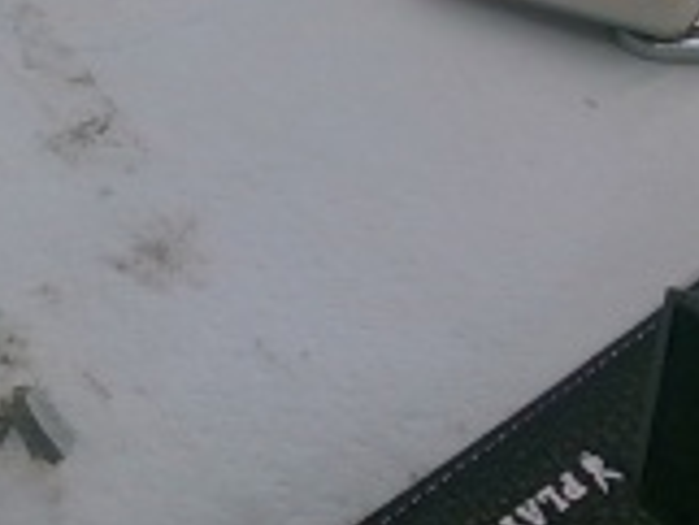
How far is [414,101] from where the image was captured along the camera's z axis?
215mm

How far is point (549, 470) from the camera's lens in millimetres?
143

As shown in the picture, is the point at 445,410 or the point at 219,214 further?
the point at 219,214

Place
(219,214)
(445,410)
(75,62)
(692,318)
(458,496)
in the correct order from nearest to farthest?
(692,318), (458,496), (445,410), (219,214), (75,62)

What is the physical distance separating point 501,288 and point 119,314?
71 millimetres

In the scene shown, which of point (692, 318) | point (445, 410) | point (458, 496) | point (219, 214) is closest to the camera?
point (692, 318)

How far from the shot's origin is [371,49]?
0.23 m

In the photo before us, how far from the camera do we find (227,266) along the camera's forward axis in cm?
17.9

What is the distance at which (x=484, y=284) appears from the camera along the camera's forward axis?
0.18 metres

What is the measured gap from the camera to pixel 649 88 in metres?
0.23

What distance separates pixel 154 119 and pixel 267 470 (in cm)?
8.8

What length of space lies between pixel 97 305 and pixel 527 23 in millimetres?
128

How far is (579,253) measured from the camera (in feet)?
0.62

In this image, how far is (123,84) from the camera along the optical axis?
0.21 metres

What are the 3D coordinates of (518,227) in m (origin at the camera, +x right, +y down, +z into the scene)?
(0.032, -0.006, 0.194)

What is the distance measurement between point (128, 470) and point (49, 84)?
0.10 metres

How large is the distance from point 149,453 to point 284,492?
23 mm

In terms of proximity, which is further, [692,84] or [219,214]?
[692,84]

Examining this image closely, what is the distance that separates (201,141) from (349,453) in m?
0.08

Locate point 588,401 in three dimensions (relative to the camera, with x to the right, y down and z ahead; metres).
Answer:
(0.036, 0.022, 0.152)

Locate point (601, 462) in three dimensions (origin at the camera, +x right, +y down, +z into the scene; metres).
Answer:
(0.037, 0.030, 0.145)

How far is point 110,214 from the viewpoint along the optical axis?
185 millimetres

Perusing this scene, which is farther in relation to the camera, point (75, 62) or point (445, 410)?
point (75, 62)
